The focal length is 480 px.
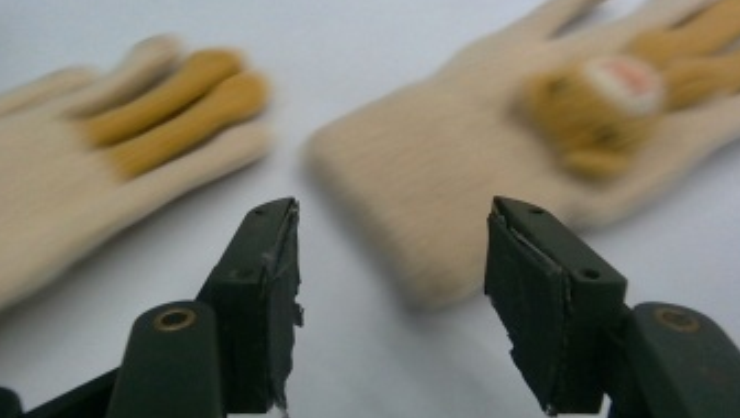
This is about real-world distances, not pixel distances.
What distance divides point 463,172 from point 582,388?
8.1 centimetres

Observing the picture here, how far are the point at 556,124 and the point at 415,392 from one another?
93 mm

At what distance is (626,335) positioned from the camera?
0.07 metres

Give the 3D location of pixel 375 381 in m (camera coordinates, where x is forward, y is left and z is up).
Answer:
(0.132, -0.001, -0.048)

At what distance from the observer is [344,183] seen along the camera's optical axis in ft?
0.49

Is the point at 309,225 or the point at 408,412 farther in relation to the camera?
the point at 309,225

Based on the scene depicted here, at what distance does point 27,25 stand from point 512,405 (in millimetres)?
256

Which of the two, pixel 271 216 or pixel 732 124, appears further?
pixel 732 124

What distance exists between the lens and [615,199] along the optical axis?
14.7 centimetres

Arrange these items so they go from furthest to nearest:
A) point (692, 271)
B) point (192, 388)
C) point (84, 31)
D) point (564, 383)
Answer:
1. point (84, 31)
2. point (692, 271)
3. point (564, 383)
4. point (192, 388)

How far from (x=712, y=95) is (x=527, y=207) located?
0.389ft

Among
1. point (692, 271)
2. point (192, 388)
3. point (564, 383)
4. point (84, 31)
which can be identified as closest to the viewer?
point (192, 388)

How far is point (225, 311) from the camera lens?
0.231 ft

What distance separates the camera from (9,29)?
214 millimetres

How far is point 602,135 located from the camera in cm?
14.8

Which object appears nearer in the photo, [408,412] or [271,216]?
[271,216]

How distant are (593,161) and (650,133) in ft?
0.07

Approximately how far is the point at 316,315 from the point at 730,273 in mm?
128

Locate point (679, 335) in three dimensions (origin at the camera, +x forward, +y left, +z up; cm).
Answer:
(6.4, -4.0, -1.7)

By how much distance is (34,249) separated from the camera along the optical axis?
0.410 ft

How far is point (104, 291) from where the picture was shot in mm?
145

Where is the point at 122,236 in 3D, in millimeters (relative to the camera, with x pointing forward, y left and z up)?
(156, 82, -9)

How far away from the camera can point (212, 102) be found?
167 millimetres
